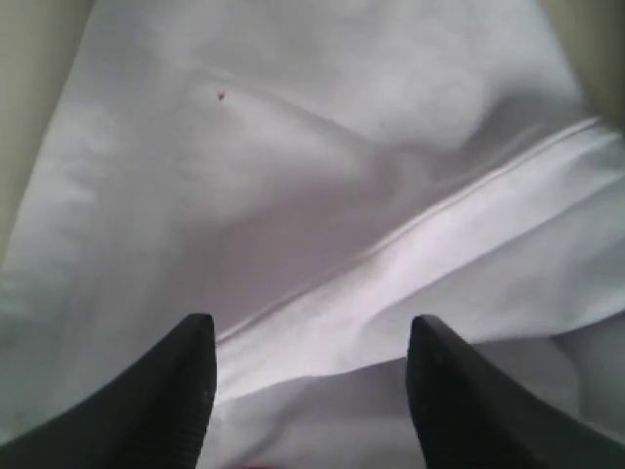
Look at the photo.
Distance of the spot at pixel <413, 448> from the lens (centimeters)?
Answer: Around 18.9 cm
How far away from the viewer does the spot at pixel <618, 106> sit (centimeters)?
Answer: Around 21.6 cm
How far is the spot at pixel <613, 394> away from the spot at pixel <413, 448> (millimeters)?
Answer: Around 89 mm
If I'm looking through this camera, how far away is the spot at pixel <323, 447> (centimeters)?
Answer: Around 18.5 cm
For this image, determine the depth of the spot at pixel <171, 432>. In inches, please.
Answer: Around 3.4 in
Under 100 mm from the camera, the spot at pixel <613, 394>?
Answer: Nope
